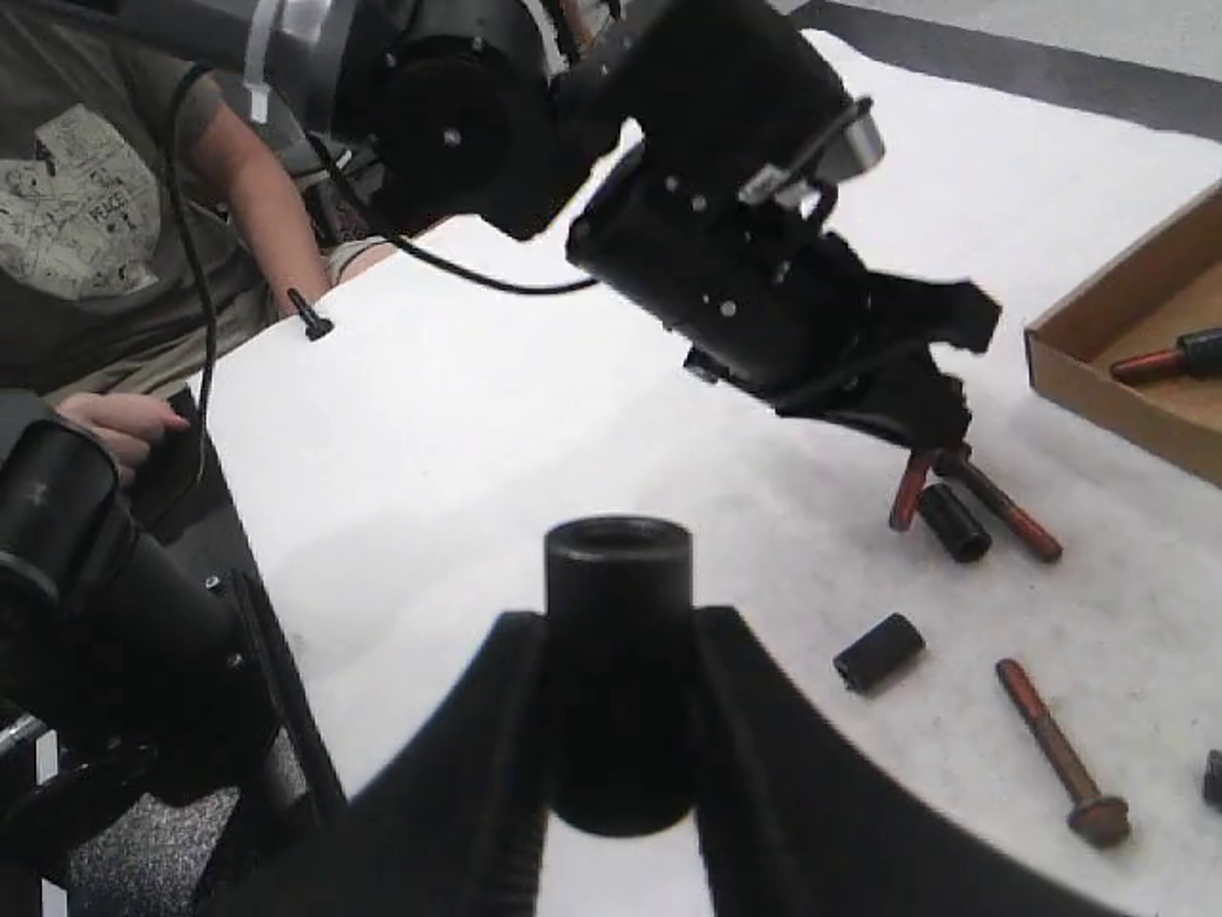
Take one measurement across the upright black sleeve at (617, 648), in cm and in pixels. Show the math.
Real size: about 3.8 cm
Endpoints: (617, 516), (617, 837)
Size in the image = 837 - 516 = 321 px
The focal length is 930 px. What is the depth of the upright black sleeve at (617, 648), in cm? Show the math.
Depth = focal length * real size / size in the image = 930 * 3.8 / 321 = 11.0 cm
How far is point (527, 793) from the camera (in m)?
0.09
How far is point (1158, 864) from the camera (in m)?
0.31
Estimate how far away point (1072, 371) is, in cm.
42.7
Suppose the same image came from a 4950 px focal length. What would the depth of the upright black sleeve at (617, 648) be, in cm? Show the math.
Depth = focal length * real size / size in the image = 4950 * 3.8 / 321 = 58.6 cm
